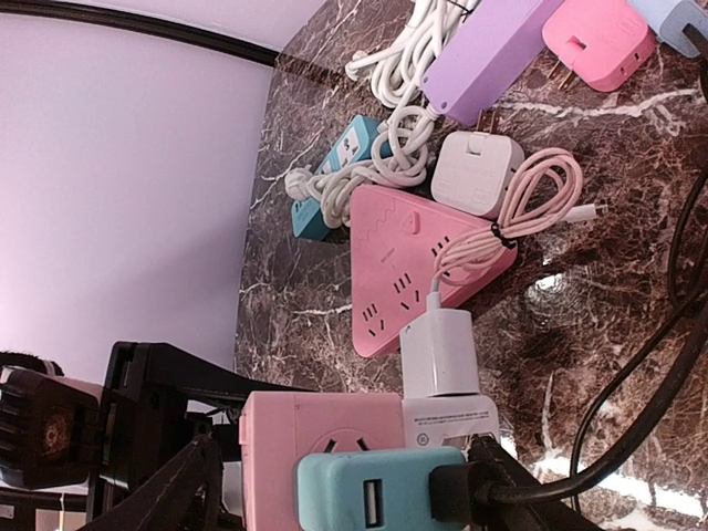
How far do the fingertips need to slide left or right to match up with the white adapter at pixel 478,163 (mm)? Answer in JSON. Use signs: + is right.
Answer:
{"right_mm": 87}
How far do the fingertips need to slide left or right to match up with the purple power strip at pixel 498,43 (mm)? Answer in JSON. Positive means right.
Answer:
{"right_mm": 99}
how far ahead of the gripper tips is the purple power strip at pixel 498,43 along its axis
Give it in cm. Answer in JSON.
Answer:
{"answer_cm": 18.5}
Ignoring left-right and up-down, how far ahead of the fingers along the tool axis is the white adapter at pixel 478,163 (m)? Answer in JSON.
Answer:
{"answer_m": 0.177}
